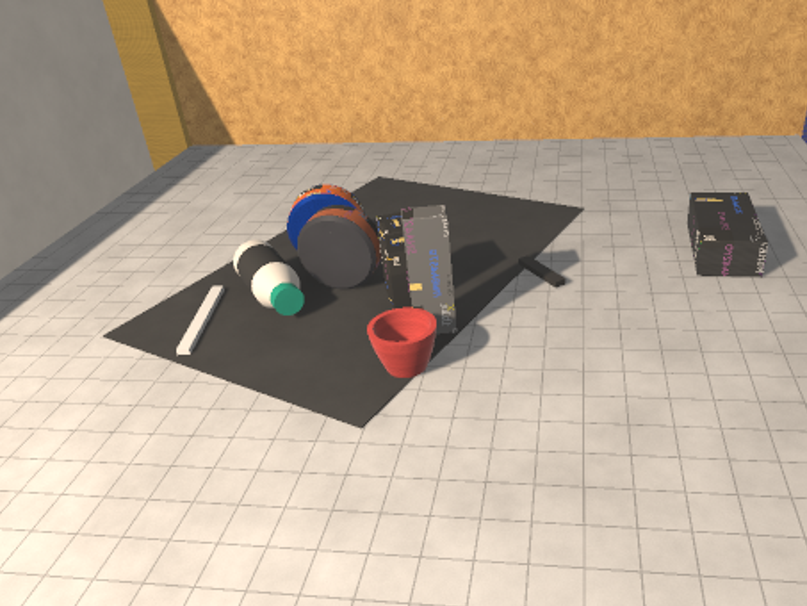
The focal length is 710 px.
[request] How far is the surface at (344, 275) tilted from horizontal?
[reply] 90°.
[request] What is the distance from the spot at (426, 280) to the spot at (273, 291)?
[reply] 16.0cm.
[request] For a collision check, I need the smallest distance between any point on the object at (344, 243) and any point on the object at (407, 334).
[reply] 11.2cm.
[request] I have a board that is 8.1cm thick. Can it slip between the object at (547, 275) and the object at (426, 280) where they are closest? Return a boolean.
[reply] True
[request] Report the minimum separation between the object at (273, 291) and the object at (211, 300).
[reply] 2.0cm.
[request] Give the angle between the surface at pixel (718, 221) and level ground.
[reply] 0°.
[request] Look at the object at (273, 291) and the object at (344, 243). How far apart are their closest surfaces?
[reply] 1.3cm.
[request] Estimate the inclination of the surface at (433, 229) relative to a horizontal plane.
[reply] 90°.
